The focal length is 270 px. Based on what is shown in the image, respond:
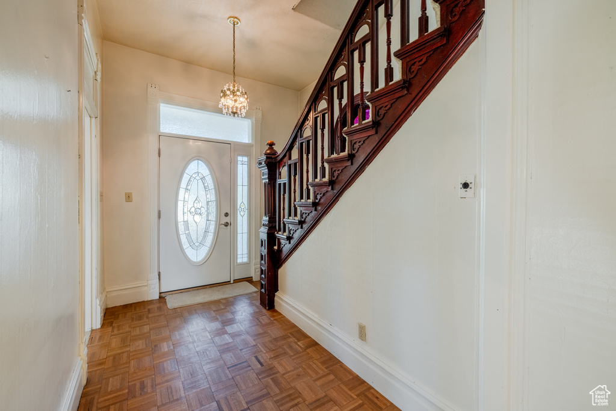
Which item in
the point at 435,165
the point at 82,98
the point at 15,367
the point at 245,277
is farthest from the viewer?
the point at 245,277

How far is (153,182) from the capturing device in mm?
3203

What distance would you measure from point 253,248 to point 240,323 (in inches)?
60.5

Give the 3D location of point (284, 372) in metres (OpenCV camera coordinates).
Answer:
(-0.16, 1.13, 1.79)

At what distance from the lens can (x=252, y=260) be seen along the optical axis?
396 centimetres

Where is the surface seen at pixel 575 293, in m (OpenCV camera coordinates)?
(0.88, 0.29, 0.87)

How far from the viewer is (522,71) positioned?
3.18 feet

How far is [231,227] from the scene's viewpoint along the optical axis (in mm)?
3770

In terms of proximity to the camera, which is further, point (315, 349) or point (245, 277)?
point (245, 277)

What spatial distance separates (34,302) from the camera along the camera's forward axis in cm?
94

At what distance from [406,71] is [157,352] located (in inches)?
101

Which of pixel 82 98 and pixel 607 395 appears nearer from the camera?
pixel 607 395

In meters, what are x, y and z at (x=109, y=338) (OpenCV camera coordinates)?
(-1.70, 1.14, 2.27)

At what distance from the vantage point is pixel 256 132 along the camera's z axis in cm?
393

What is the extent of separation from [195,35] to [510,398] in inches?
145

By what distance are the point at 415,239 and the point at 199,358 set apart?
1.77 m

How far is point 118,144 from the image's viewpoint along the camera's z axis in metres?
2.99

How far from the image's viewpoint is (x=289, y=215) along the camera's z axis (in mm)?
2600

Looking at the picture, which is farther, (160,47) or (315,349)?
(160,47)

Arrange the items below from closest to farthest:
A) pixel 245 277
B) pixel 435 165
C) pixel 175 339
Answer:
pixel 435 165
pixel 175 339
pixel 245 277

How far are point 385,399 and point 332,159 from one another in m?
1.52

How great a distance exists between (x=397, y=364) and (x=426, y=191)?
0.98 metres

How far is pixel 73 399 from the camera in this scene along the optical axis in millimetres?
1397
